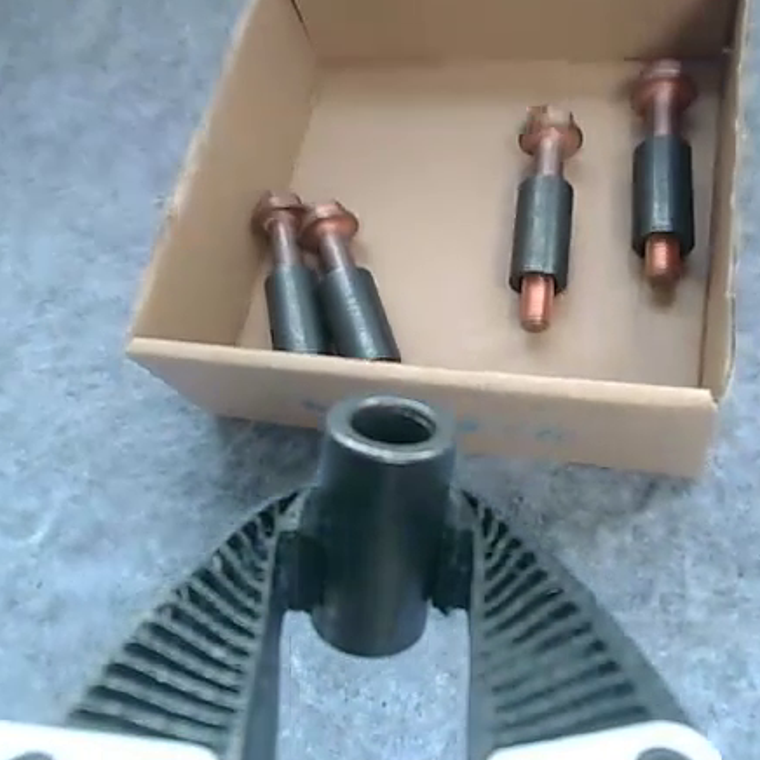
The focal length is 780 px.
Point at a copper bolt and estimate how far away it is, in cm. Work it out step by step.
Position in the image: (279, 213)
Edge pixels: (273, 258), (281, 192)
Apparent size = sqrt((281 - 273)^2 + (258 - 192)^2) = 66 px
Real size: about 2.3 cm
Distance = focal length * real size / apparent size = 780 * 2.3 / 66 = 27.2 cm
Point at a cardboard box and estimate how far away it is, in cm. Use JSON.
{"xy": [384, 68], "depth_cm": 30.4}
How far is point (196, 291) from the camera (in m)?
0.243
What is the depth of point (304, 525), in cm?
11.5
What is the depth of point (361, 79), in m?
0.305
